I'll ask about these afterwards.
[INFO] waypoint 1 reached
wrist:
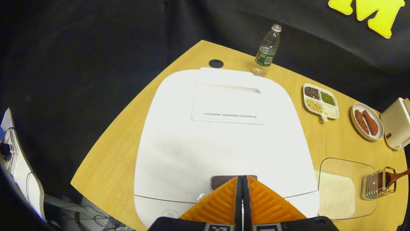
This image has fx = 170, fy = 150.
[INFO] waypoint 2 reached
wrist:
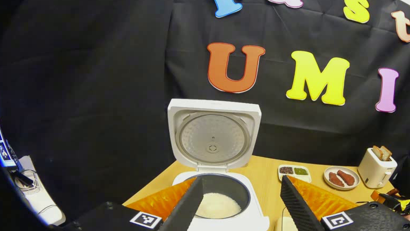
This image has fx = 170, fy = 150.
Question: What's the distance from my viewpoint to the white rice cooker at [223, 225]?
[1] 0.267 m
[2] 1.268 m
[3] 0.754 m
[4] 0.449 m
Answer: [1]

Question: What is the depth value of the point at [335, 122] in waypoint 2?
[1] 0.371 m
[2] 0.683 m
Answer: [2]

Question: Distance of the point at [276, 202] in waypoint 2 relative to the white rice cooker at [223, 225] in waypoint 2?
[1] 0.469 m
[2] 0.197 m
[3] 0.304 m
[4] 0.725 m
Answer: [3]

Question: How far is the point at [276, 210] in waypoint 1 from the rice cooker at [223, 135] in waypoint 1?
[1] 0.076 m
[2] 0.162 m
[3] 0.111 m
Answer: [3]

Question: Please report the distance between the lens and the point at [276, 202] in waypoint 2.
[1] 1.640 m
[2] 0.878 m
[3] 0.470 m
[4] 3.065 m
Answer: [3]

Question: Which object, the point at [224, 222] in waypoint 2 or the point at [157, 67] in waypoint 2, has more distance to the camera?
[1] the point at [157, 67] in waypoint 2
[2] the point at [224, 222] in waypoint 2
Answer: [1]

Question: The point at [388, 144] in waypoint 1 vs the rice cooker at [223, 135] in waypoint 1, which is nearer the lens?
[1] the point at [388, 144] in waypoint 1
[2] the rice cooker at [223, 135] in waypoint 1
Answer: [2]

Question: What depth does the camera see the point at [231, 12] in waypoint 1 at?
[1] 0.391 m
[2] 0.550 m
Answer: [2]

